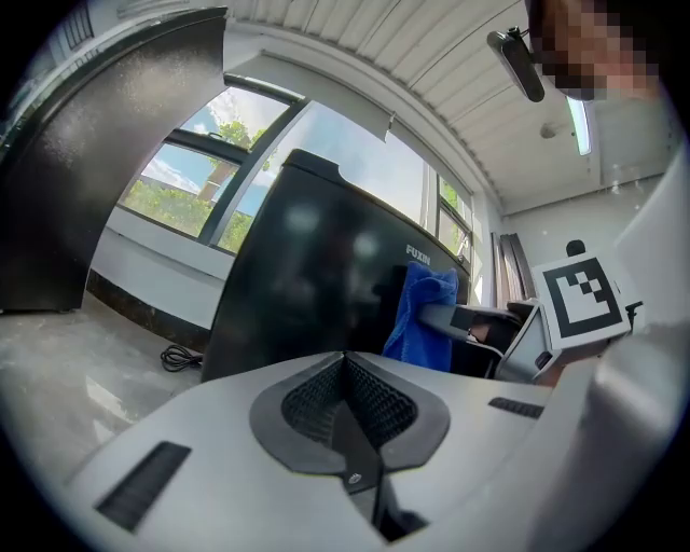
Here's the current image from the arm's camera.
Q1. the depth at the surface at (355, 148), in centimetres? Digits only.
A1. 125.1

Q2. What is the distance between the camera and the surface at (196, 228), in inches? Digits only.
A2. 29.1

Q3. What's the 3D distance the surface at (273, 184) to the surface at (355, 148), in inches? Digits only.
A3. 59.5

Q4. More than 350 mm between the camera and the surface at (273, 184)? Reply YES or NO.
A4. NO

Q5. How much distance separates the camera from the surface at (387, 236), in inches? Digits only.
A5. 8.0

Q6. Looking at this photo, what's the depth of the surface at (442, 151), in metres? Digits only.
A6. 1.717

